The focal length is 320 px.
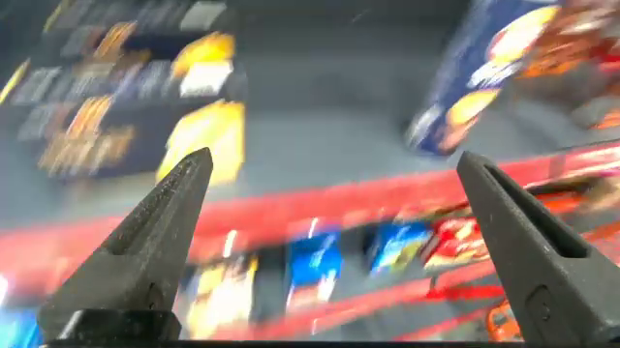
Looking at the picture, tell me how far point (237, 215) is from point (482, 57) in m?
0.276

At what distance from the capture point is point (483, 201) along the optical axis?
0.110 m

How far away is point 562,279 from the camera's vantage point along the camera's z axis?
0.243 ft

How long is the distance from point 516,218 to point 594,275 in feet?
0.074

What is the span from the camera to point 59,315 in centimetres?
6.4

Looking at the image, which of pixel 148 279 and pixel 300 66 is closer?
pixel 148 279

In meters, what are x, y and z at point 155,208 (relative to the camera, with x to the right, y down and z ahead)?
(-0.044, 0.008, 0.092)

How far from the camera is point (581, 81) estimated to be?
57.9 centimetres

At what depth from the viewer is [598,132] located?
1.597ft

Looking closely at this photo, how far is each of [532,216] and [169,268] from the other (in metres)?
0.107

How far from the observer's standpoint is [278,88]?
389 millimetres

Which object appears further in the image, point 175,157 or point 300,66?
point 300,66

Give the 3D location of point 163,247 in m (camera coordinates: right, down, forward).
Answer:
(-0.039, 0.018, 0.085)

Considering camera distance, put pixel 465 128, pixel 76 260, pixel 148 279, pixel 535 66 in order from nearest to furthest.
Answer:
pixel 148 279 → pixel 76 260 → pixel 465 128 → pixel 535 66

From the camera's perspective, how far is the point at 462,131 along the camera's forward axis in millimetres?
362

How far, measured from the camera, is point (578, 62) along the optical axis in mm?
589

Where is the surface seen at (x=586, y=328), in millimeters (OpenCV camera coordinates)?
(59, 32, 67)

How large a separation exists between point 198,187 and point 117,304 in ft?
0.161

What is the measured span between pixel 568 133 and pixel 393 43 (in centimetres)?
29.4

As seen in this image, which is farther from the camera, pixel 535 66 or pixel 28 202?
pixel 535 66

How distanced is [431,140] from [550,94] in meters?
0.326

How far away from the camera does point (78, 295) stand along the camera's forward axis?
68 millimetres

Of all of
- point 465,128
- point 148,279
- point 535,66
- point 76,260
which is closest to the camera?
point 148,279
